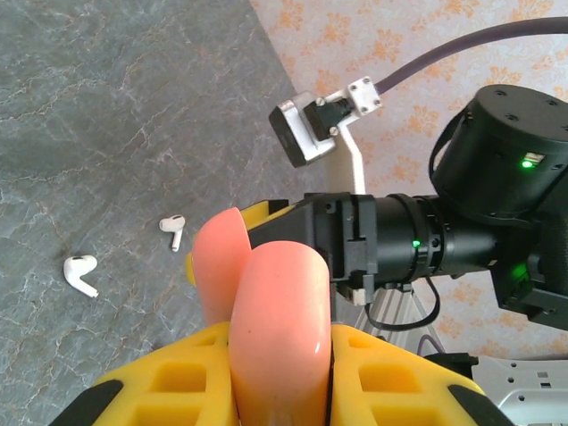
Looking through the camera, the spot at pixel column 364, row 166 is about 27.3 in away.
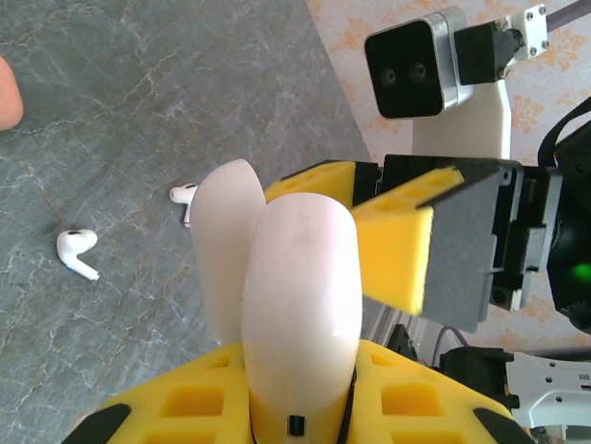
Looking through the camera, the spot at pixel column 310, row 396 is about 2.5 in away.
